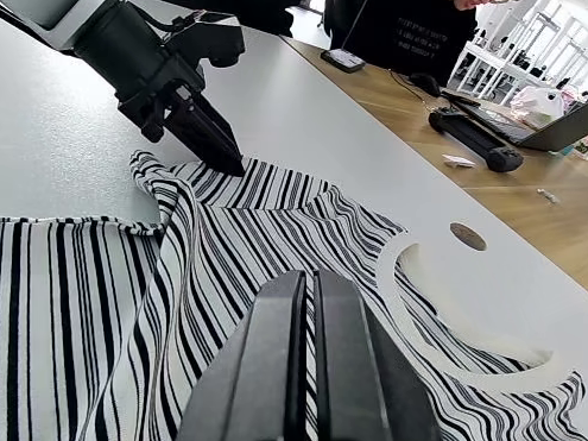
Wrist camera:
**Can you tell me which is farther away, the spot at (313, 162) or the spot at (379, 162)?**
the spot at (379, 162)

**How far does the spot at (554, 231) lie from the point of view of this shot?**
57.6 cm

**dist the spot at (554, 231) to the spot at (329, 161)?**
41.8 cm

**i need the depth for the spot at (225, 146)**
31.3 cm

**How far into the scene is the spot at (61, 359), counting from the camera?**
16.7 cm

